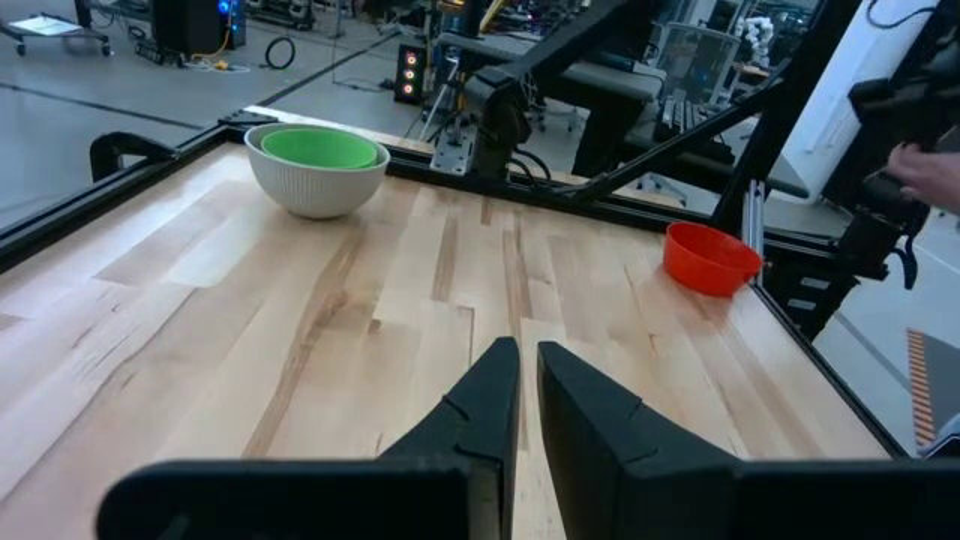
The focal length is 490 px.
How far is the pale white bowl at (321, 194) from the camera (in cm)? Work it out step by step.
Real size ≈ 13.0 cm
Edges: (247, 155), (377, 188)
Size in pixels = √((377 − 247)² + (188 − 155)²) = 134 px
Distance from the camera = focal length × real size / size in pixels = 490 × 13.0 / 134 = 47.5 cm
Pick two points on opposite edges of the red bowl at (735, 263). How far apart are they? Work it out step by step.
Real size ≈ 10.4 cm
Edges: (666, 244), (750, 278)
Size in pixels = √((750 − 666)² + (278 − 244)²) = 91 px
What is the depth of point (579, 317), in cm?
48.2
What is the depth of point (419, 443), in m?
0.062
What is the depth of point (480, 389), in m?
0.079
